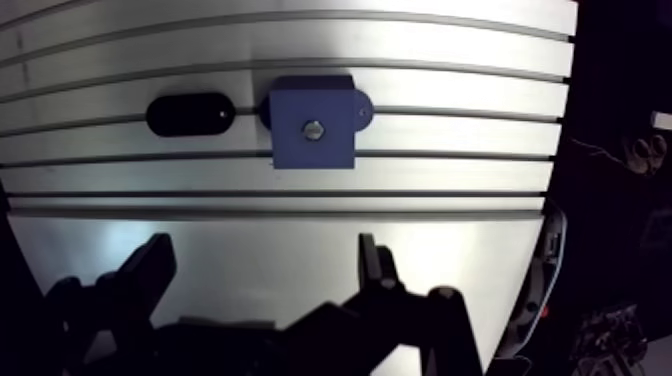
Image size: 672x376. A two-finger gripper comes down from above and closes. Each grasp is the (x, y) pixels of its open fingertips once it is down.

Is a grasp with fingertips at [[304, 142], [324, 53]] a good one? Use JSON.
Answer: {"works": false, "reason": "finger_hits_object"}

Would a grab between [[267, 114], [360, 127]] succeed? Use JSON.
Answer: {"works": true}

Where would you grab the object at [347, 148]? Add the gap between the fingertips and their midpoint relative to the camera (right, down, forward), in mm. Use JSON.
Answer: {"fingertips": [[267, 120], [361, 119]], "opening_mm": 90, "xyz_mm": [-17, -75, 359]}

